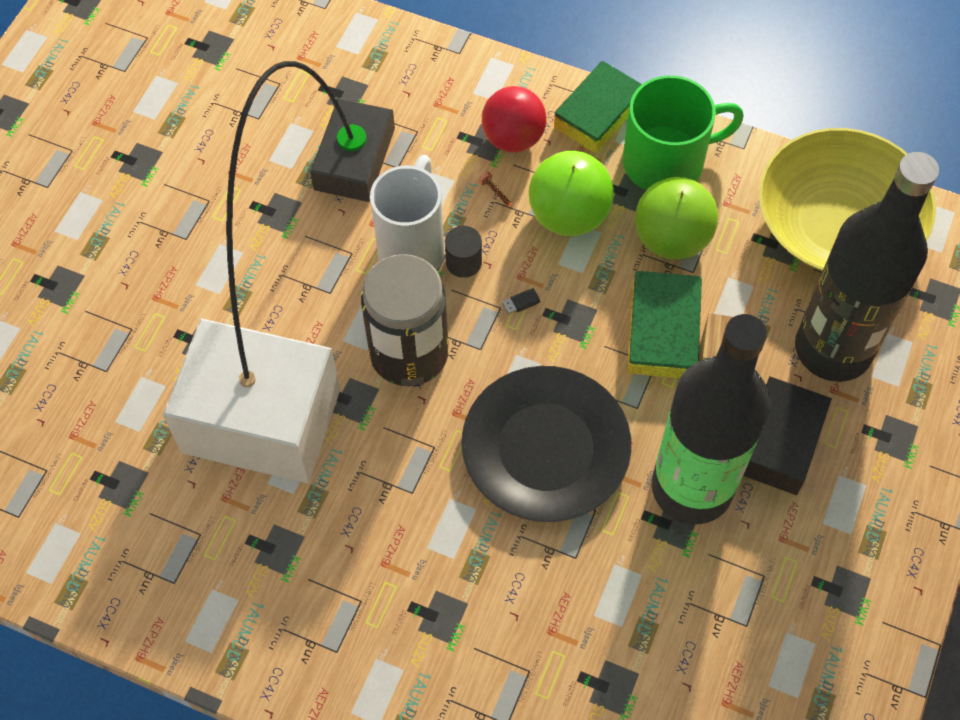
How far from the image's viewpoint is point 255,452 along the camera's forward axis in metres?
1.267

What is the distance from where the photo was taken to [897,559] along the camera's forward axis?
1271mm

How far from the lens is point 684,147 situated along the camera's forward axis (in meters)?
1.376

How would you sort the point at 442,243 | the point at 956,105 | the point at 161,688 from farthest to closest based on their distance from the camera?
the point at 956,105, the point at 442,243, the point at 161,688

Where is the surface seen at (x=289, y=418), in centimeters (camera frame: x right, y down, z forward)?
(-16.6, 5.1, 123.9)

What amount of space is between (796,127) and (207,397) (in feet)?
4.590

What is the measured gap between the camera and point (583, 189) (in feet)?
4.472

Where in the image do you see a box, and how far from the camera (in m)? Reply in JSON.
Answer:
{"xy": [788, 436], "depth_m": 1.286}

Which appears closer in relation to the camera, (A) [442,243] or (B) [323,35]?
(A) [442,243]

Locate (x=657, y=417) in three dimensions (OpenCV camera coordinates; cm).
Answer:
(16.7, 5.4, 133.5)

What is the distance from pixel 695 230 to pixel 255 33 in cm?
53.9

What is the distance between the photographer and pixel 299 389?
1251 millimetres

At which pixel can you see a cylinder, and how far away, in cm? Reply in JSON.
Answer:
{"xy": [463, 251], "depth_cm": 137.3}

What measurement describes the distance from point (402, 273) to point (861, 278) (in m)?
0.394

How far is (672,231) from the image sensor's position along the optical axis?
135.5cm

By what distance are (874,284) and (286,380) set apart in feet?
1.678

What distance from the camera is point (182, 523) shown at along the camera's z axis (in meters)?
1.290

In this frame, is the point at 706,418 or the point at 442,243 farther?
the point at 442,243

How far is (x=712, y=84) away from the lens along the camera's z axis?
93.93 inches
